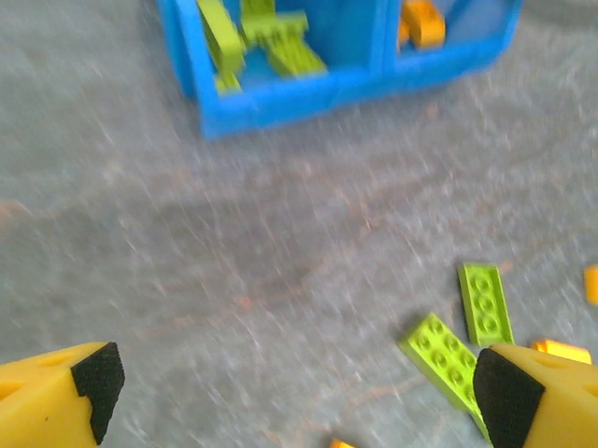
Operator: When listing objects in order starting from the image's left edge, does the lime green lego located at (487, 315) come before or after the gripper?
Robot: after
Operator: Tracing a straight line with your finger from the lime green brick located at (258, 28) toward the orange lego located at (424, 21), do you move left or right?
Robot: right
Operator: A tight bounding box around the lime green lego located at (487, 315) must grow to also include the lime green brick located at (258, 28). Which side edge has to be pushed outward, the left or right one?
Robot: left
